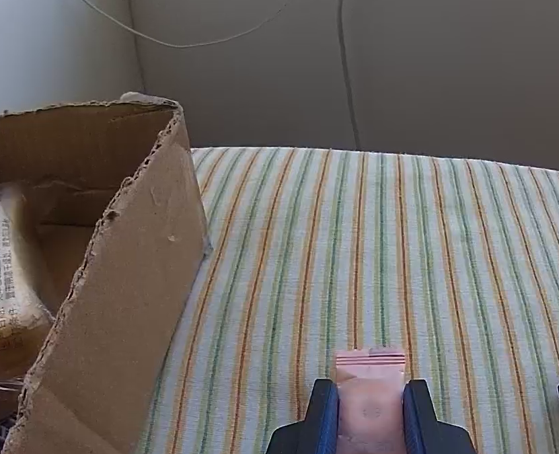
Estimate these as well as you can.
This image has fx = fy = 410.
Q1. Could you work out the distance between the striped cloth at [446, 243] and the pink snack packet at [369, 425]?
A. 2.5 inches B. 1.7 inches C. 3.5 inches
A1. C. 3.5 inches

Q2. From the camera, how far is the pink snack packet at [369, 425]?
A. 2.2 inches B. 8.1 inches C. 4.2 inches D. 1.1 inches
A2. C. 4.2 inches

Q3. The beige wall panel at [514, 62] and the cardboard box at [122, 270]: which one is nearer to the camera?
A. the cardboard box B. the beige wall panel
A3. A. the cardboard box

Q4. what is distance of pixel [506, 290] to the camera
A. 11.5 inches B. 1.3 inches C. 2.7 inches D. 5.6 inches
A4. D. 5.6 inches

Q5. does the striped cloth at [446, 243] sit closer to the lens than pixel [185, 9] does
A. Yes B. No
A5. A. Yes

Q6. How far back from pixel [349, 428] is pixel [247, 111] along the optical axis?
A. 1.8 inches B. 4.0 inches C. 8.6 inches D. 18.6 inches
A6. D. 18.6 inches

